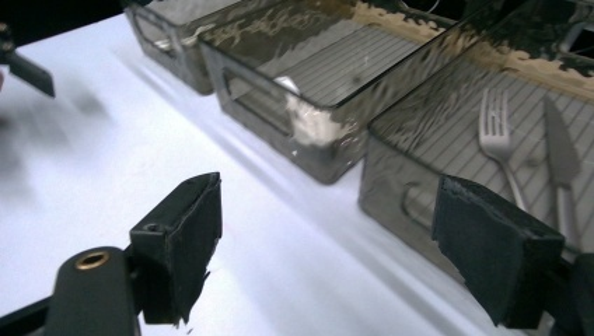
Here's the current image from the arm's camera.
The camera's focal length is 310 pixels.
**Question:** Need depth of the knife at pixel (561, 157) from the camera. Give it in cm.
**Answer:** 23.9 cm

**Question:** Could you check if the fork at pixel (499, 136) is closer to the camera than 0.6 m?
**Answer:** yes

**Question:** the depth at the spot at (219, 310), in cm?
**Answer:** 18.2 cm

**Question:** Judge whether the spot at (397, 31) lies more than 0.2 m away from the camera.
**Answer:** yes

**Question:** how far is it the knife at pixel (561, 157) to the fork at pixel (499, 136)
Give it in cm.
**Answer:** 4.5 cm

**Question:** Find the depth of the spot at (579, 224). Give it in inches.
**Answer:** 8.0 in

